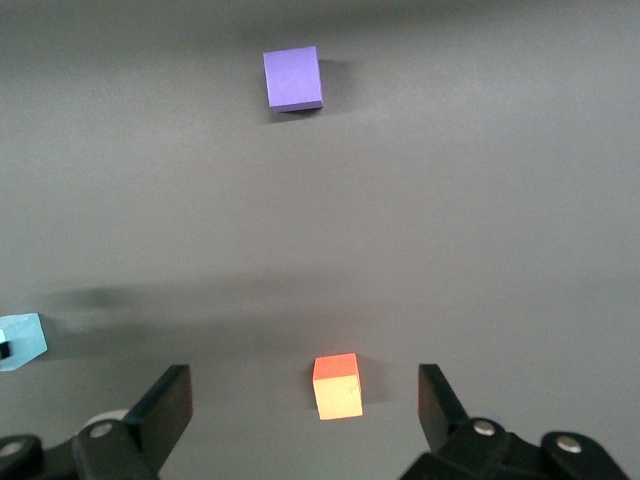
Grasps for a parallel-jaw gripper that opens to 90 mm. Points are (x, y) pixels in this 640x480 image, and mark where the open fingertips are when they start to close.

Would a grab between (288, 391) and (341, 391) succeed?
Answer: No

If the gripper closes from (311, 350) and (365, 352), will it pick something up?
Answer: No

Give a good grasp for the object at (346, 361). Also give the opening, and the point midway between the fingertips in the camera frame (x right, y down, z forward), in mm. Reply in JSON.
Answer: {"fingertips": [[310, 389], [366, 381]], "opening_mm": 82, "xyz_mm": [23, 207, 557]}

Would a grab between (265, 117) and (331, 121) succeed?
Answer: No

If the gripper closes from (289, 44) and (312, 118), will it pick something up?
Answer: Yes

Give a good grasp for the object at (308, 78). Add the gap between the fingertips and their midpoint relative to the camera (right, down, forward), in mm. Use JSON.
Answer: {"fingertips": [[262, 87], [328, 78]], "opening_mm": 81, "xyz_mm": [-33, -192, 468]}

